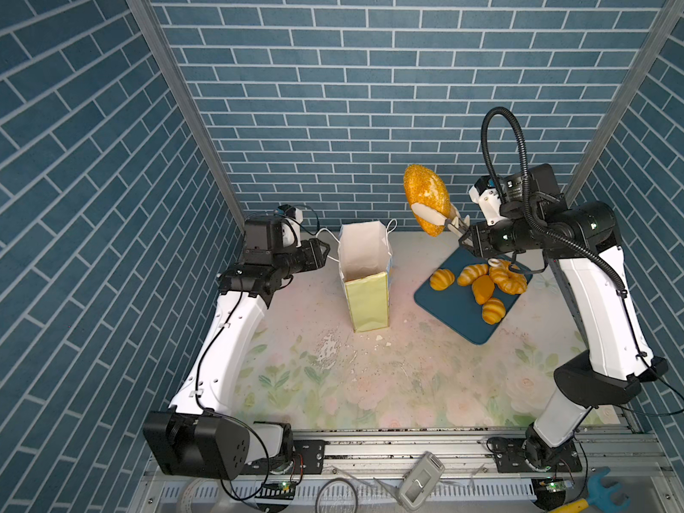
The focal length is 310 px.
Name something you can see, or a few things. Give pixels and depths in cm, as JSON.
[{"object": "round ridged bun", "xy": [441, 280], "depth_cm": 104.7}]
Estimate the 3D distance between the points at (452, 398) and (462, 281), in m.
0.382
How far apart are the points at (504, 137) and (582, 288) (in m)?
0.696
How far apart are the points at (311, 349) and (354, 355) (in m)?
0.129
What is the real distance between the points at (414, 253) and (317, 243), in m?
0.562
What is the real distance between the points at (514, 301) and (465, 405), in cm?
37.9
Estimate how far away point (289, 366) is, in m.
0.902
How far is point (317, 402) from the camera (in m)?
0.842
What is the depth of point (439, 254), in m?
1.192
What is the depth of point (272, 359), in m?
0.915
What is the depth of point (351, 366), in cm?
90.5
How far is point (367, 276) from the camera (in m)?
0.775
